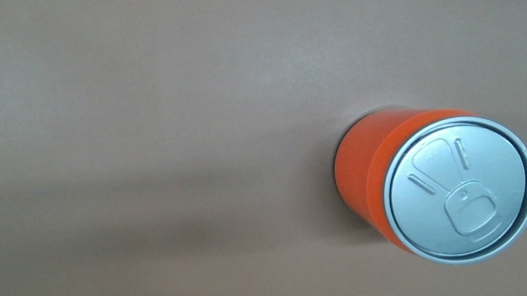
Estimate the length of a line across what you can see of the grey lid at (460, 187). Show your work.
Actual span ≈ 16.3 cm
Endpoints: (460, 117), (460, 262)
Apparent span = 262 - 117 = 145 px
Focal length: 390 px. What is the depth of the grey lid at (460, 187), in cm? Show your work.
Depth = focal length · actual span / apparent span = 390 · 16.3 / 145 = 43.8 cm
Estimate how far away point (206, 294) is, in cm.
66.4
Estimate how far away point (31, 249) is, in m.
0.660
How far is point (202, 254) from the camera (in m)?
0.652
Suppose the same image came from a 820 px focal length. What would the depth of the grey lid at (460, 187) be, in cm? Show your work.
Depth = focal length · actual span / apparent span = 820 · 16.3 / 145 = 92.2 cm
